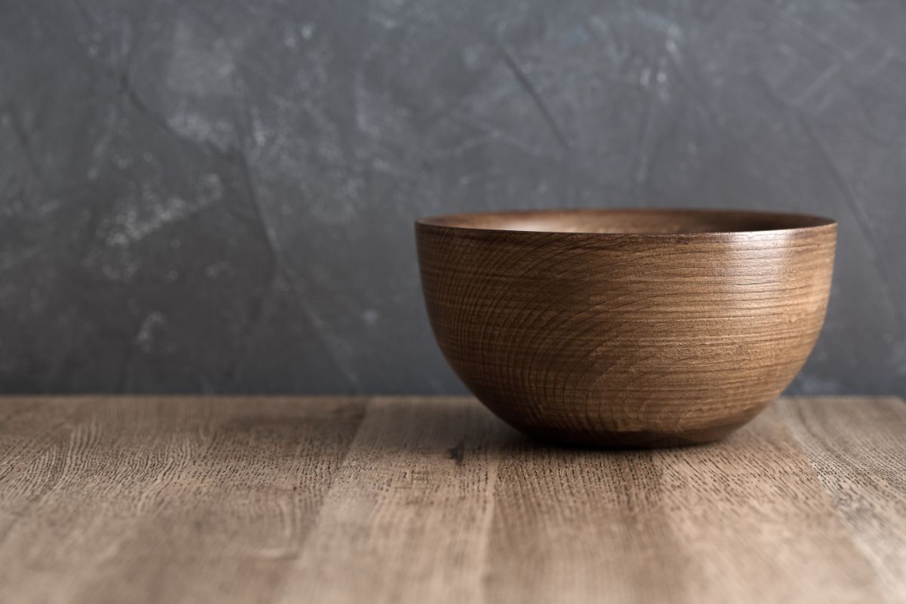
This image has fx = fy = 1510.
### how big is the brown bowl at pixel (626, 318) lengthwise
Estimated 17.7 centimetres.

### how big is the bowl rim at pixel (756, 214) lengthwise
Estimated 21.0 centimetres.

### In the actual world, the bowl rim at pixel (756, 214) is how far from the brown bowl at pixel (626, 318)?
Looks like 13.8 centimetres.

